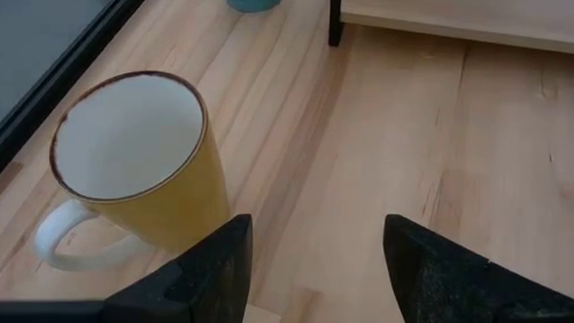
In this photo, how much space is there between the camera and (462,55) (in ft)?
1.300

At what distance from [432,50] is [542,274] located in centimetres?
24.5

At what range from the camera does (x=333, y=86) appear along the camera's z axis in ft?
1.254

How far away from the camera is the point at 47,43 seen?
5.936 ft

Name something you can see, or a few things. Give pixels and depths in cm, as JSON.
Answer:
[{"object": "upright yellow mug", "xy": [140, 155], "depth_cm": 21.3}]

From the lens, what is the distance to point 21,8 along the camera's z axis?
6.430ft

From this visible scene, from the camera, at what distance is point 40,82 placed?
1.271 ft

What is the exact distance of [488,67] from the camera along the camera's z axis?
1.265ft

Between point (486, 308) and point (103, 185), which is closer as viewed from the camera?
point (486, 308)

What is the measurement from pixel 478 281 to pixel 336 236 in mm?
236

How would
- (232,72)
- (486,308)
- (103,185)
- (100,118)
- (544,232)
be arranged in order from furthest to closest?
(232,72)
(544,232)
(100,118)
(103,185)
(486,308)

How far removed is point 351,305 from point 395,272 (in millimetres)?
192

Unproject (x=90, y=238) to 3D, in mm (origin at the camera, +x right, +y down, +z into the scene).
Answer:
(-165, 64, 309)

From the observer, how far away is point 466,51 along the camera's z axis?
40.0 centimetres

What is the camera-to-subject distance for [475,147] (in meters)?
0.336

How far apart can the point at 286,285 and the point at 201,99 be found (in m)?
0.151

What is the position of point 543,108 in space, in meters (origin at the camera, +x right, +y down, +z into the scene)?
(0.248, -0.051, 0.355)
